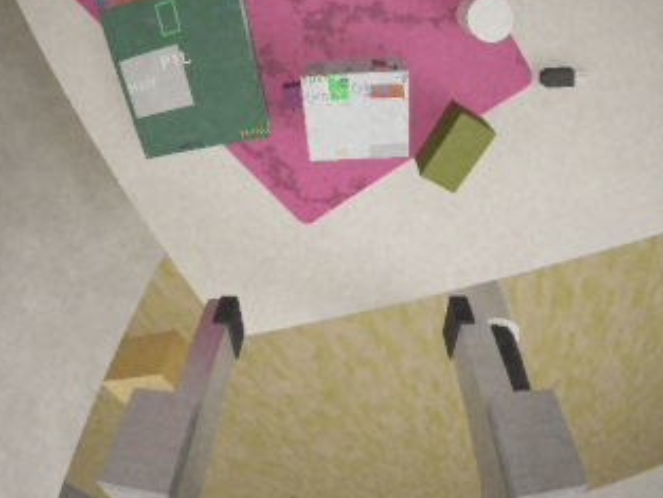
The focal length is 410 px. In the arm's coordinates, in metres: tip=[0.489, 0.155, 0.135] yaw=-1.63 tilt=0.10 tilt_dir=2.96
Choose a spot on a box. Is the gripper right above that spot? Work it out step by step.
Box: at (356, 109)
Spot straight below the gripper: (345, 126)
Gap right in the picture ≈ 0.008 m
Gap up in the picture ≈ 0.014 m
Picture right, in the arm's axes = (cos(yaw), sin(yaw)) = (cos(-1.63), sin(-1.63)) = (-0.059, -0.998)
Picture up, in the arm's axes = (-sin(yaw), cos(yaw)) = (0.998, -0.059)
Move = gap right × picture right + gap up × picture up = 0.008 × (-0.059, -0.998) + 0.014 × (0.998, -0.059) = (0.013, -0.009) m
New position = tip + move = (0.489, 0.155) + (0.013, -0.009) = (0.502, 0.146) m
Length of the move = √(0.013² + (-0.009)²) = 0.016 m
Lined up (within 0.02 m)? 0.016 < 0.02, so yes
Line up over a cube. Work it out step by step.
Cube: at (293, 96)
Spot straight below the gripper: (345, 126)
Gap right in the picture ≈ -0.042 m
Gap up in the picture ≈ 0.014 m
Picture right, in the arm's axes = (cos(yaw), sin(yaw)) = (cos(-1.63), sin(-1.63)) = (-0.059, -0.998)
Picture up, in the arm's axes = (-sin(yaw), cos(yaw)) = (0.998, -0.059)
Move = gap right × picture right + gap up × picture up = -0.042 × (-0.059, -0.998) + 0.014 × (0.998, -0.059) = (0.016, 0.041) m
New position = tip + move = (0.489, 0.155) + (0.016, 0.041) = (0.505, 0.196) m
Length of the move = √(0.016² + 0.041²) = 0.044 m
Lined up before moving (within 0.02 m)? 0.044 ≥ 0.02, so no
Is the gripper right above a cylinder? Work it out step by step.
Cylinder: at (486, 18)
Spot straight below the gripper: (345, 126)
Gap right in the picture ≈ 0.104 m
Gap up in the picture ≈ 0.085 m
Picture right, in the arm's axes = (cos(yaw), sin(yaw)) = (cos(-1.63), sin(-1.63)) = (-0.059, -0.998)
Picture up, in the arm's axes = (-sin(yaw), cos(yaw)) = (0.998, -0.059)
Move = gap right × picture right + gap up × picture up = 0.104 × (-0.059, -0.998) + 0.085 × (0.998, -0.059) = (0.079, -0.109) m
New position = tip + move = (0.489, 0.155) + (0.079, -0.109) = (0.568, 0.046) m
Length of the move = √(0.079² + (-0.109)²) = 0.135 m
Lined up (within 0.02 m)? 0.135 ≥ 0.02, so no
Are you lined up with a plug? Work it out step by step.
Plug: at (562, 77)
Spot straight below the gripper: (345, 126)
Gap right in the picture ≈ 0.187 m
Gap up in the picture ≈ 0.043 m
Picture right, in the arm's axes = (cos(yaw), sin(yaw)) = (cos(-1.63), sin(-1.63)) = (-0.059, -0.998)
Picture up, in the arm's axes = (-sin(yaw), cos(yaw)) = (0.998, -0.059)
Move = gap right × picture right + gap up × picture up = 0.187 × (-0.059, -0.998) + 0.043 × (0.998, -0.059) = (0.032, -0.189) m
New position = tip + move = (0.489, 0.155) + (0.032, -0.189) = (0.521, -0.034) m
Length of the move = √(0.032² + (-0.189)²) = 0.192 m
Lined up (within 0.02 m)? 0.192 ≥ 0.02, so no
